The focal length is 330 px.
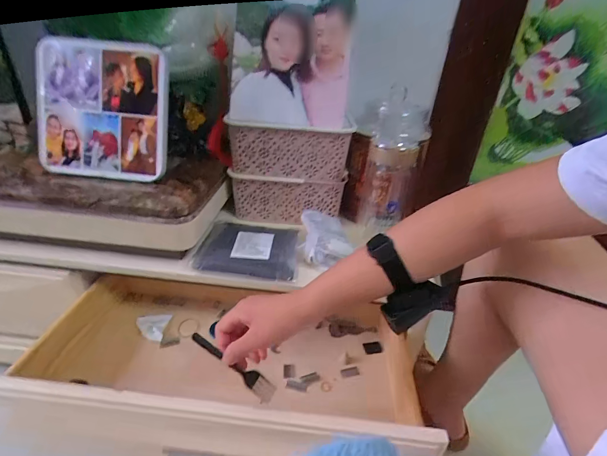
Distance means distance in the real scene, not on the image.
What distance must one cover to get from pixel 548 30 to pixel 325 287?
2.289ft

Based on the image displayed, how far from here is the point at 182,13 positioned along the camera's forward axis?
51.2cm

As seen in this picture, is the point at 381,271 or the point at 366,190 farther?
the point at 366,190

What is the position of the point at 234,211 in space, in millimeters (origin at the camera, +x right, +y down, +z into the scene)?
(-141, -33, 664)

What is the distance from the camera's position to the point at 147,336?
1.884 ft

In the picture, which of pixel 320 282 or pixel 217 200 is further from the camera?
pixel 217 200

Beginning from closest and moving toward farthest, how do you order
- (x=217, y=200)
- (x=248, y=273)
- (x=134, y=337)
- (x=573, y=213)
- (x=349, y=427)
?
(x=573, y=213)
(x=349, y=427)
(x=248, y=273)
(x=134, y=337)
(x=217, y=200)

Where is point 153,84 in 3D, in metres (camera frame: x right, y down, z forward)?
(-0.224, -0.213, 0.487)

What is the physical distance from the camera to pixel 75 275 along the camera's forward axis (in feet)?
1.795

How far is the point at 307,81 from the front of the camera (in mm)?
585

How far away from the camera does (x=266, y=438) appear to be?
0.365 meters

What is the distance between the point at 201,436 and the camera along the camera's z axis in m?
0.370

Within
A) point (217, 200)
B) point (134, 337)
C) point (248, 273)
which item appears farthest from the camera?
point (217, 200)

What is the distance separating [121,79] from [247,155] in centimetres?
22.1

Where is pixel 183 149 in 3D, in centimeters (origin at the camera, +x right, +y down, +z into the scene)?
(-22.7, -14.7, 61.6)

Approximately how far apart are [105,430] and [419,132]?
2.260 ft

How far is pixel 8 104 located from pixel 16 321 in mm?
387

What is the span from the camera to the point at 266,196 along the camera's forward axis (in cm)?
63.4

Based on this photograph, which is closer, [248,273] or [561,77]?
[248,273]

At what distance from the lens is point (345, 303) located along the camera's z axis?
362 millimetres

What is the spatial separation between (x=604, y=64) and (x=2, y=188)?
108.1 centimetres

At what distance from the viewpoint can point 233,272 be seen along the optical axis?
509 millimetres

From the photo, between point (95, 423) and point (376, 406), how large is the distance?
0.369 metres
